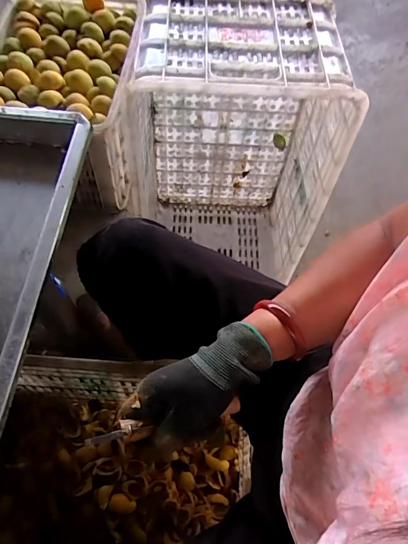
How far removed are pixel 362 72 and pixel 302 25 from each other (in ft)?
3.02

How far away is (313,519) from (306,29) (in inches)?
27.59

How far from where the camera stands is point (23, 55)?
3.429ft

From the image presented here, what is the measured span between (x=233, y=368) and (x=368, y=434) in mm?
115

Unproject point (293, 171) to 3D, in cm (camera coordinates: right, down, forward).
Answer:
(19.6, -21.2, 92.8)

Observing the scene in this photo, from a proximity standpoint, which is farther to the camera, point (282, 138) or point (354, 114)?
point (282, 138)

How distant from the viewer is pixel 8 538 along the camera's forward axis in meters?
0.62

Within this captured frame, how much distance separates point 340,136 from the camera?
0.67 metres

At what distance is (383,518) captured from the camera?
0.22 meters

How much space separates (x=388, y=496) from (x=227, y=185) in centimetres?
91.6

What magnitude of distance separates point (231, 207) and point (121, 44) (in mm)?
474

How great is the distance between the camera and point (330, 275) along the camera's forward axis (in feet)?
1.25

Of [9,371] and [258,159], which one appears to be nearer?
[9,371]

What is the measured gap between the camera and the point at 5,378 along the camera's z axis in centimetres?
42.1

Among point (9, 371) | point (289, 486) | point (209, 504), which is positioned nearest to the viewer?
point (289, 486)

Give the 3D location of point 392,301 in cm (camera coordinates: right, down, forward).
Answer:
(13.2, 2.3, 28.4)

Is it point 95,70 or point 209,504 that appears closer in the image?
point 209,504

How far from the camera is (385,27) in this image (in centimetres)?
163.9

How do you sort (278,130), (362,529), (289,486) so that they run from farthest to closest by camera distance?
(278,130) → (289,486) → (362,529)

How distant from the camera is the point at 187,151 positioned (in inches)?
38.90

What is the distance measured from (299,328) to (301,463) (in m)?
0.13

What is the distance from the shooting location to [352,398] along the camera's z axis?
0.996ft

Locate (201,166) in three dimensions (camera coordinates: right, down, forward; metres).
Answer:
(-0.008, -0.247, 1.027)
